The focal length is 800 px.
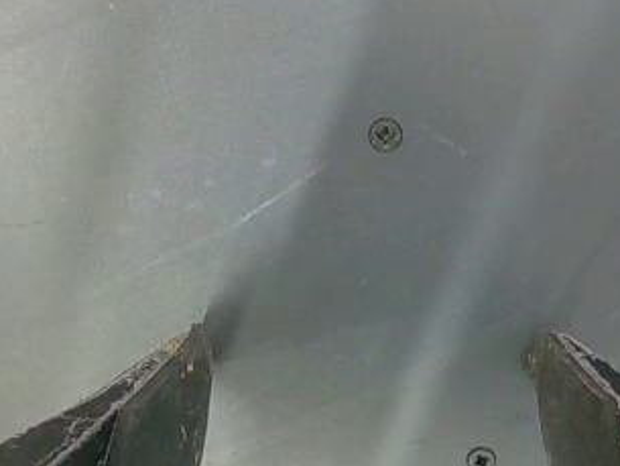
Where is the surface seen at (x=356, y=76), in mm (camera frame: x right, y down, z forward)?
(9, -28, 143)

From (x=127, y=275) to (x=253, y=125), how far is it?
0.039 metres

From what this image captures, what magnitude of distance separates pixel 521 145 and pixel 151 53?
69 millimetres

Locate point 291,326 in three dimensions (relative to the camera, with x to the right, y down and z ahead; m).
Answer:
(-0.003, 0.018, 0.156)

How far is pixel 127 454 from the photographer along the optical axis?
4.02 inches

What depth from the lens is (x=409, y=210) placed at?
0.484 feet

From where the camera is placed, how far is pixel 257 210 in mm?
151

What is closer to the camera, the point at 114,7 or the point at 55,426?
the point at 55,426

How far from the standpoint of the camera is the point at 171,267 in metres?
0.155

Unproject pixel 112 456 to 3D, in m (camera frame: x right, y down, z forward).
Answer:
(-0.024, 0.027, 0.098)

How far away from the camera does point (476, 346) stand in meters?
0.153

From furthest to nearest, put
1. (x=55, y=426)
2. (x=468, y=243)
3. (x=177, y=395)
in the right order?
(x=468, y=243) > (x=177, y=395) > (x=55, y=426)

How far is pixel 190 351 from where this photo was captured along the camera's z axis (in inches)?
5.49

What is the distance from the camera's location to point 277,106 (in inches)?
5.74

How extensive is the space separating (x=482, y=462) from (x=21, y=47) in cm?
11.9

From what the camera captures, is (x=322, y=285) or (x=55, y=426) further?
(x=322, y=285)

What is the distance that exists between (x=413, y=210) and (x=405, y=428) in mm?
45

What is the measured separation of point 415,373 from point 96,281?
6.4 centimetres

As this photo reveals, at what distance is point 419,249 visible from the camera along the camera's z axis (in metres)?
0.149

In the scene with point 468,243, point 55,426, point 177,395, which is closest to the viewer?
point 55,426

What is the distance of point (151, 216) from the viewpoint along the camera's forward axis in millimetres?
153

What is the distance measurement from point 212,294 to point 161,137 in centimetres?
3.1

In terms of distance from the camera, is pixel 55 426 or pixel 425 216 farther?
pixel 425 216
